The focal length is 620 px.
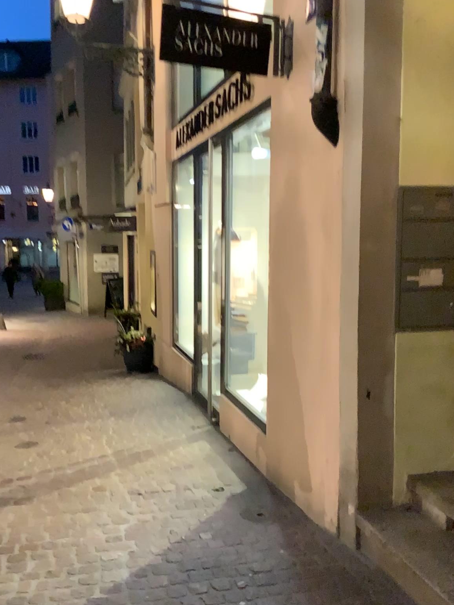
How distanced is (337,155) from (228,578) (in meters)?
1.97

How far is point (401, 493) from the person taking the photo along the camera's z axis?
2973 millimetres

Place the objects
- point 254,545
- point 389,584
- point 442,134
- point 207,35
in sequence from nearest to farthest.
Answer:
point 389,584 → point 442,134 → point 254,545 → point 207,35

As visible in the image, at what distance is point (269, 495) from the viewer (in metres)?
3.72

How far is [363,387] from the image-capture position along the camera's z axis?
9.59ft

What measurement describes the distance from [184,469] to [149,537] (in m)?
1.07

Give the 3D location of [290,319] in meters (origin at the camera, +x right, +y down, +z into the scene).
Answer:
(0.35, 0.10, 3.50)

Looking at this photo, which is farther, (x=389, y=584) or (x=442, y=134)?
(x=442, y=134)

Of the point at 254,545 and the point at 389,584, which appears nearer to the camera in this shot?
the point at 389,584

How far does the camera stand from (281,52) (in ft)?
11.5

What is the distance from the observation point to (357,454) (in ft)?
9.64

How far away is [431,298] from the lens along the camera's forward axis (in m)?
2.92

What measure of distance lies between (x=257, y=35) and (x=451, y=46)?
1.11 meters

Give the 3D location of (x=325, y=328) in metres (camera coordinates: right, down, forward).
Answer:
(0.51, 0.14, 3.23)

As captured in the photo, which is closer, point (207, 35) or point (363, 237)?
point (363, 237)

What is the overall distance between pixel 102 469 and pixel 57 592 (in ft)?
5.27

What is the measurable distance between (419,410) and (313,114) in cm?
149

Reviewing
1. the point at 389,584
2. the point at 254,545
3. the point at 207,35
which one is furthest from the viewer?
the point at 207,35

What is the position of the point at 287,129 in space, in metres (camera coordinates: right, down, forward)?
(0.32, -0.94, 3.37)

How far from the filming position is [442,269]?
115 inches

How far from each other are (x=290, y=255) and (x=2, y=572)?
2121 mm

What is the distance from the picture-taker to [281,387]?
3.60 m

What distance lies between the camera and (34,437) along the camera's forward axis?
4905 mm
